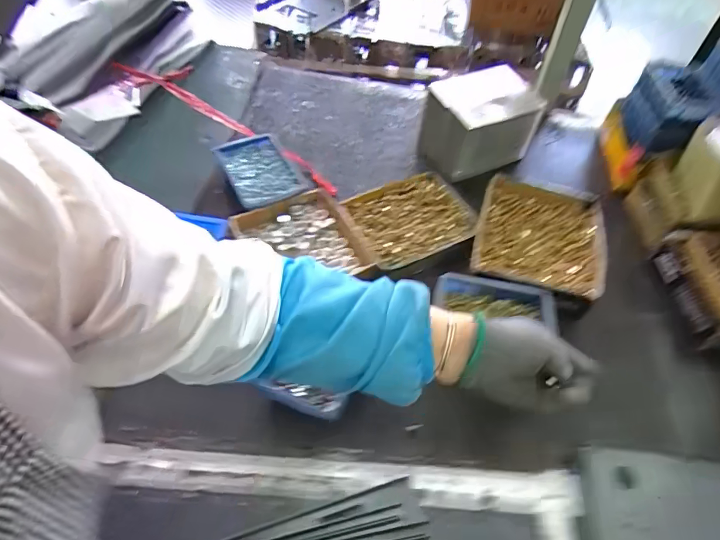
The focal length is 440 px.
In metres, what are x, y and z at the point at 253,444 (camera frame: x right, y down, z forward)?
(-0.112, 0.188, 0.493)

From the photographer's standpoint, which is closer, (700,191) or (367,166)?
(700,191)

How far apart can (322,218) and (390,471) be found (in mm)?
354

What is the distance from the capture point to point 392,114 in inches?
32.67

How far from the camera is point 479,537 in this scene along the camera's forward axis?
0.438 meters

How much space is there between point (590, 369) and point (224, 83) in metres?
0.847

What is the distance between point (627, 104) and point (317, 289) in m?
0.706

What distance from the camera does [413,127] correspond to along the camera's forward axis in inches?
32.06

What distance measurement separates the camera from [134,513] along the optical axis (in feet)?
1.486

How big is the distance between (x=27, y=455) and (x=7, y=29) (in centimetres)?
64.5

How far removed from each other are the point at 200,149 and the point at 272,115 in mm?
156

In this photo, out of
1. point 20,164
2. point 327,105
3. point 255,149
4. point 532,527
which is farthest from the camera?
point 327,105

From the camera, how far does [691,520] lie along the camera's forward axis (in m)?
0.433

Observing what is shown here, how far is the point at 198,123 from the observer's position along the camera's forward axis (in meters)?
0.766

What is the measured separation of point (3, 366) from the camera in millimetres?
203

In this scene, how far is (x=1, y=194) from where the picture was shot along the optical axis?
197mm

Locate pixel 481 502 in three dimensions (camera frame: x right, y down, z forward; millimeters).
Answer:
(129, 246, 458)

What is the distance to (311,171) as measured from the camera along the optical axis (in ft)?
2.439

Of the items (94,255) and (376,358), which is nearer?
(94,255)

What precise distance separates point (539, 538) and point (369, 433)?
203 mm

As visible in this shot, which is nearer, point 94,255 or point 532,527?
point 94,255

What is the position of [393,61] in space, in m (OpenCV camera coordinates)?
(0.109, -0.640, 1.359)

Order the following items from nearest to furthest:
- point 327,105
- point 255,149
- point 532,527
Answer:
point 532,527 → point 255,149 → point 327,105
